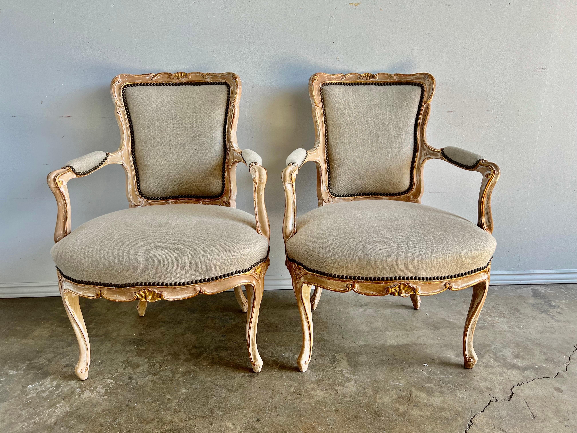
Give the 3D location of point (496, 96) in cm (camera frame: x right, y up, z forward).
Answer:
(98, 56, 193)

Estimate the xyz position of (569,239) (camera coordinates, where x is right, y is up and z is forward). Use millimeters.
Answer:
(1457, -119, 2139)

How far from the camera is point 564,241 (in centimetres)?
214

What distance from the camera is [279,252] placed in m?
2.10

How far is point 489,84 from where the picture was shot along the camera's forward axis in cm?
191

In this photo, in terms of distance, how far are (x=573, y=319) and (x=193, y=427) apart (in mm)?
1663

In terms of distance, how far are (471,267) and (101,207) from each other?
1.67 m

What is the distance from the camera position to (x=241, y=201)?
6.70 ft

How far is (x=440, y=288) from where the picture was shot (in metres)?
1.29

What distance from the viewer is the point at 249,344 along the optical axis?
1.45 meters

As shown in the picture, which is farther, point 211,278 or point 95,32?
point 95,32

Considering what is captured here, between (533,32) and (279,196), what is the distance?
4.49ft

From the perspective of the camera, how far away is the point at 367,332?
5.71 feet

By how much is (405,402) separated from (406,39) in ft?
4.90

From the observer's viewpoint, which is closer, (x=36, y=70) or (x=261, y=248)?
(x=261, y=248)

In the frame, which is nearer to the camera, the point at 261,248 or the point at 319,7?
the point at 261,248

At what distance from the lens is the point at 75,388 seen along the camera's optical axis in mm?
1417

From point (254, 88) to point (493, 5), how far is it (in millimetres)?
1112

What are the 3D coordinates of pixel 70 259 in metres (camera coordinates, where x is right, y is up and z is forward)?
(-0.67, -0.13, 1.27)

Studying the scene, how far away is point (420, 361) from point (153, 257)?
1.04m

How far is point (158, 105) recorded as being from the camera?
1699 mm
